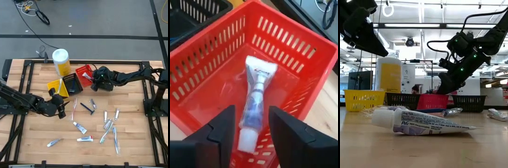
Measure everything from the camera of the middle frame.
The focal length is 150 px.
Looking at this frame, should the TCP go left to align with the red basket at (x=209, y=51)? Yes
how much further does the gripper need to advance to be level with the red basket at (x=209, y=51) 6.1 centimeters from the fingertips.
